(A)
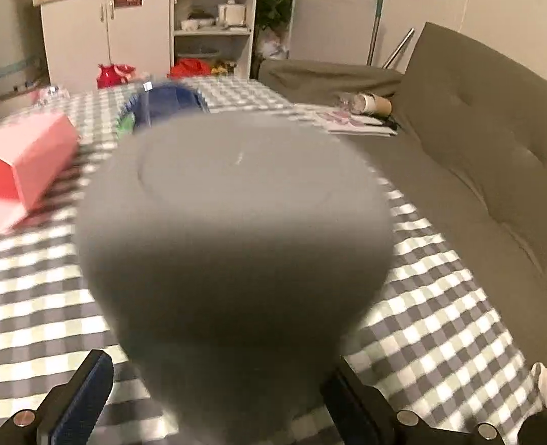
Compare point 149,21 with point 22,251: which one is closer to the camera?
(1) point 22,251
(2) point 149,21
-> 1
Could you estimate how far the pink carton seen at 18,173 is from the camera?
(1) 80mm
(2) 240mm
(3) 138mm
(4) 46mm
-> 3
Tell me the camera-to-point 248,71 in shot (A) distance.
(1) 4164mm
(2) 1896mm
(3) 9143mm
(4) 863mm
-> 2
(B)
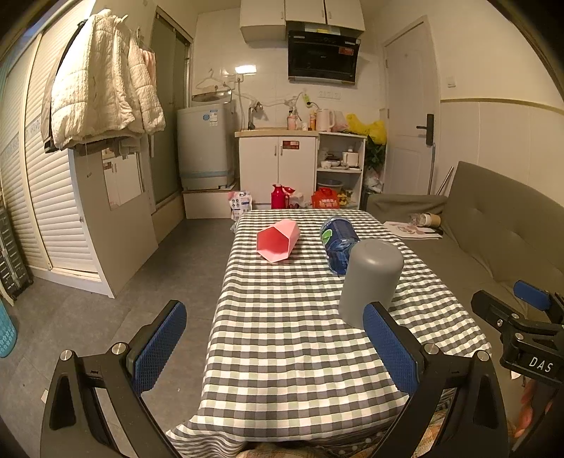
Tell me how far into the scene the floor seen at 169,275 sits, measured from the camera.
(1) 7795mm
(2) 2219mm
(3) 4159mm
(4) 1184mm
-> 4
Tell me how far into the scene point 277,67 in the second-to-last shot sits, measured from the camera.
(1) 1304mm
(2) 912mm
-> 2
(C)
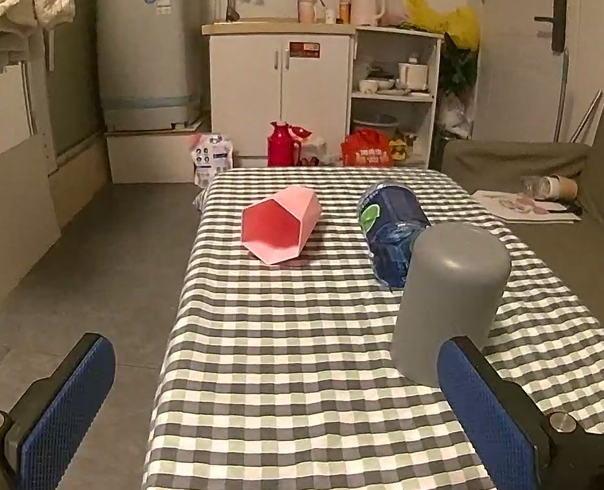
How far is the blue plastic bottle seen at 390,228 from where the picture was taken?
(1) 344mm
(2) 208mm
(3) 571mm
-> 1
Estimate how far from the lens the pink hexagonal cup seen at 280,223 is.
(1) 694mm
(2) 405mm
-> 2
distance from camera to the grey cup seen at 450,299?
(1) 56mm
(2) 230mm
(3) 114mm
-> 2
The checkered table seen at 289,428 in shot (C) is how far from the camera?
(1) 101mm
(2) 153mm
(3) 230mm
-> 3
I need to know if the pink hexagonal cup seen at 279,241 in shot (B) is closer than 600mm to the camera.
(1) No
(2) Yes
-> 2
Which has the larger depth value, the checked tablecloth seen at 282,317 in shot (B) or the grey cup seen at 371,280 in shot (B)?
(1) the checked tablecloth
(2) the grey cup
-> 1
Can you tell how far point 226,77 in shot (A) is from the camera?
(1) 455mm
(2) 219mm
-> 1
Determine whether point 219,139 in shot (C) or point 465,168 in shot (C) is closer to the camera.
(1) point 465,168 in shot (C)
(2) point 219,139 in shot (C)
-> 1
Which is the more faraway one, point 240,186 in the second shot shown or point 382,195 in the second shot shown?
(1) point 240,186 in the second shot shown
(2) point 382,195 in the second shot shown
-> 1
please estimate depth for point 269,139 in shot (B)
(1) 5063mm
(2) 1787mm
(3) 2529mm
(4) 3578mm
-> 2
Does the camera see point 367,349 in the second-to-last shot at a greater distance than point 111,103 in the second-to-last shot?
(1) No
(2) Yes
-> 1
